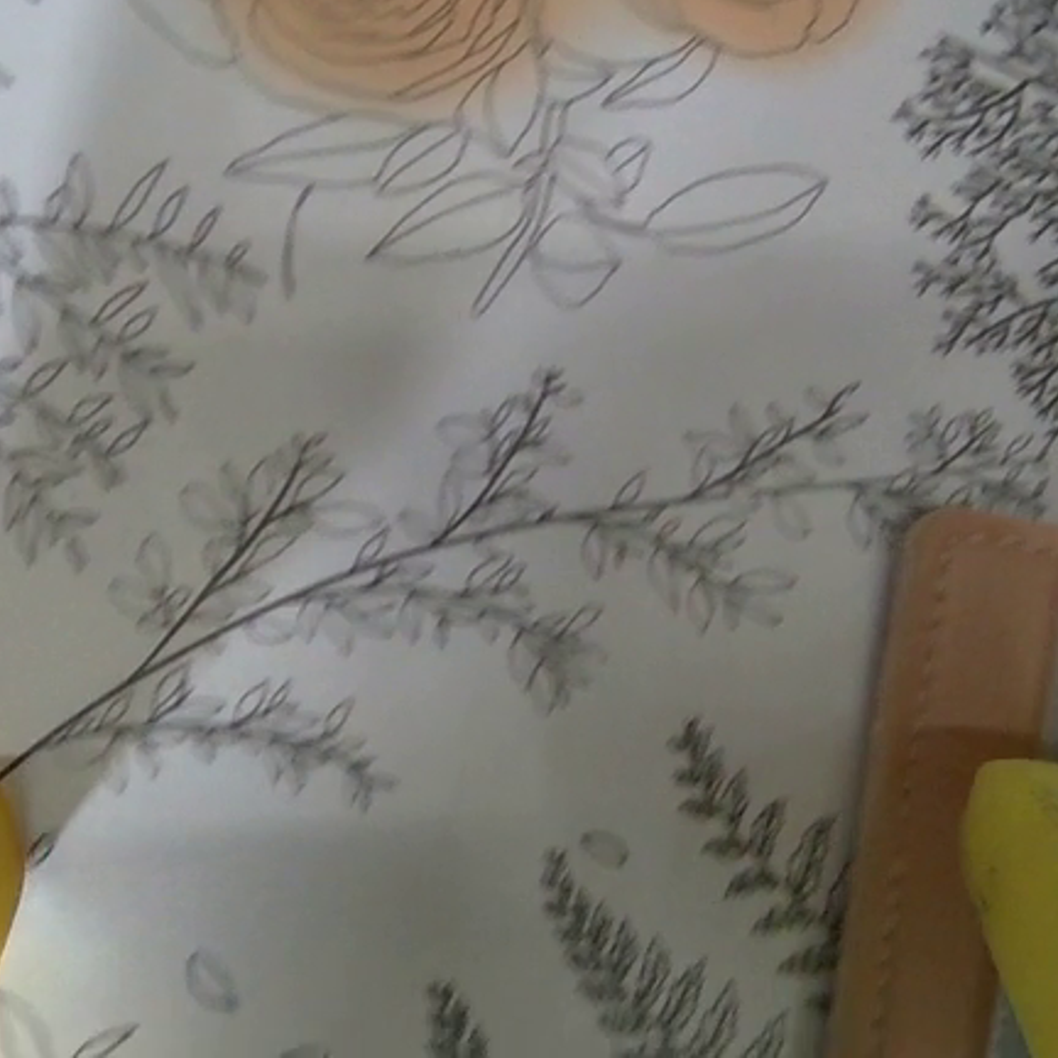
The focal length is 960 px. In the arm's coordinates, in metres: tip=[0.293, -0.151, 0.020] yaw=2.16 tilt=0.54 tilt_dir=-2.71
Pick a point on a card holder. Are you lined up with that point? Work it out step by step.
Card holder: at (1012, 611)
Where the gripper would land: (481, 804)
Offset right in the picture ~ 0.057 m
Offset up in the picture ~ 0.020 m
Picture right, in the arm's axes = (cos(yaw), sin(yaw)) = (cos(2.16), sin(2.16)) = (-0.556, 0.831)
Picture up, in the arm's axes = (-sin(yaw), cos(yaw)) = (-0.831, -0.556)
Move = offset right * picture right + offset up * picture up = 0.057 * (-0.556, 0.831) + 0.020 * (-0.831, -0.556) = (-0.048, 0.036) m
New position = tip + move = (0.293, -0.151) + (-0.048, 0.036) = (0.245, -0.115) m
Length of the move = sqrt((-0.048)**2 + 0.036**2) = 0.060 m
Lined up (within 0.02 m)? 0.060 >= 0.02, so no
